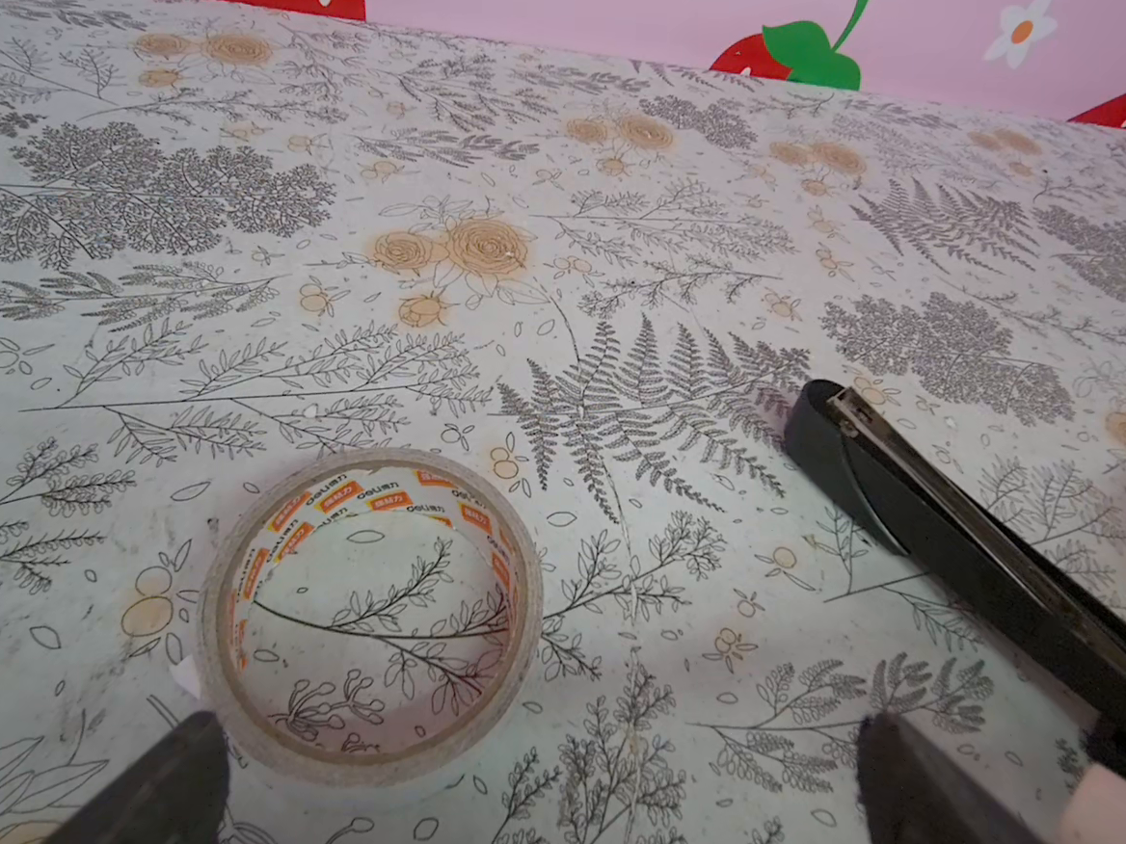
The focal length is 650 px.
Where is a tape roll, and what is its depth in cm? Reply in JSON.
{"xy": [372, 595], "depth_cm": 20.1}
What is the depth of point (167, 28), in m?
0.405
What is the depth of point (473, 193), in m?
0.351
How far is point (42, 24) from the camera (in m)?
0.379
